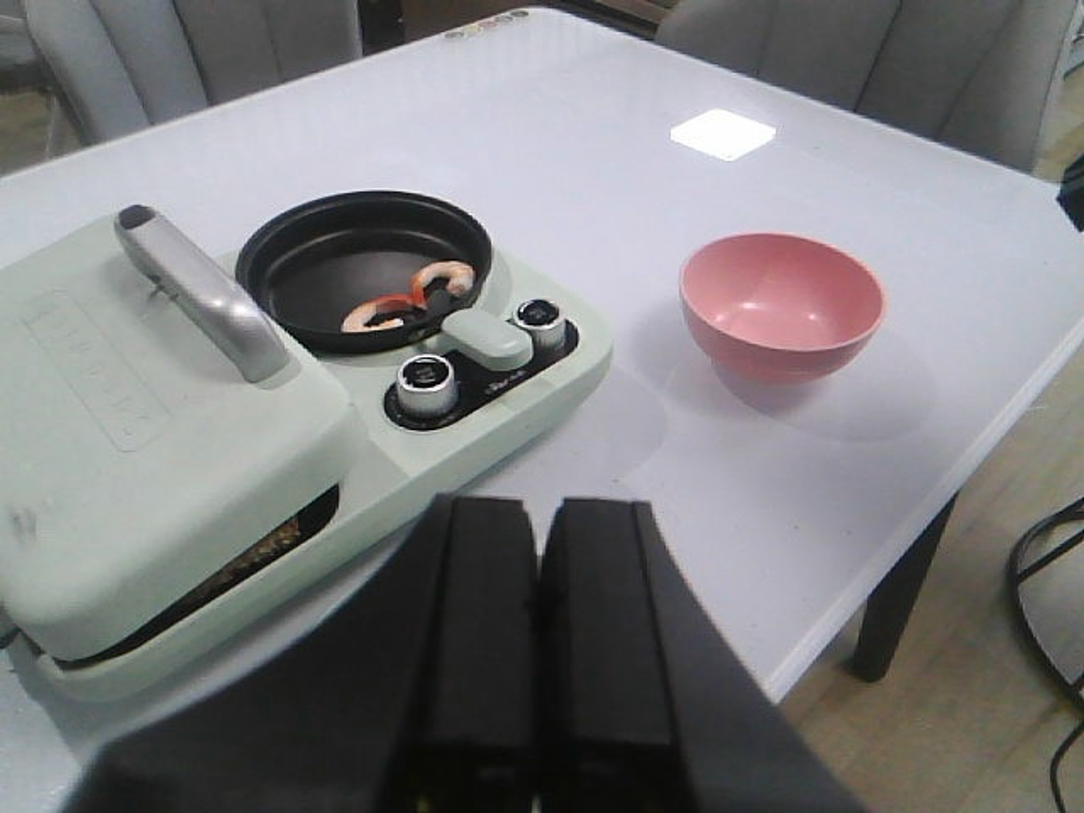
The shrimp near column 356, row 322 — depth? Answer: 53.1 centimeters
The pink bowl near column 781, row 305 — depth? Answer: 61.1 centimeters
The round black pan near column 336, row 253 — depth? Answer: 59.9 centimeters
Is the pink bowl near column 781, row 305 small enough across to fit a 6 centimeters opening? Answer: no
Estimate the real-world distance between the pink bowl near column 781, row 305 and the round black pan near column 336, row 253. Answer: 32.6 centimeters
